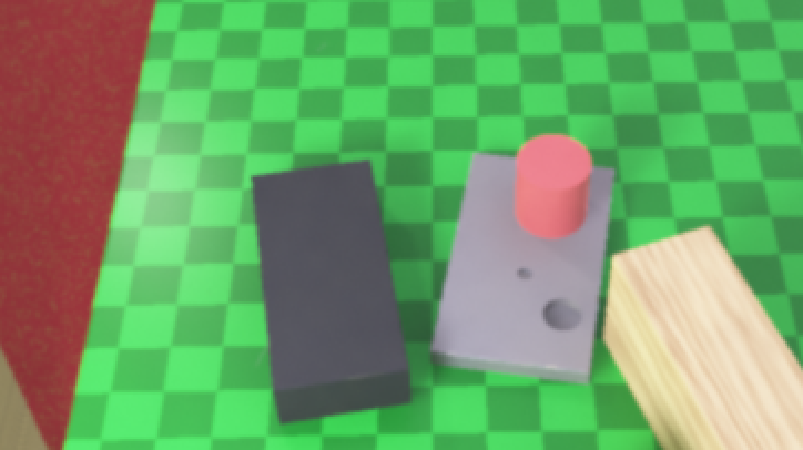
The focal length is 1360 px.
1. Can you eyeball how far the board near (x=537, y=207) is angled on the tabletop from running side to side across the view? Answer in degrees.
approximately 79 degrees
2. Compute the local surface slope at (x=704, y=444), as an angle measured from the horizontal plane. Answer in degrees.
approximately 90 degrees
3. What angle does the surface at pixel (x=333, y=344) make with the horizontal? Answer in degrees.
approximately 0 degrees
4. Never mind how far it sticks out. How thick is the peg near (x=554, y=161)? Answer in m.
approximately 0.04 m
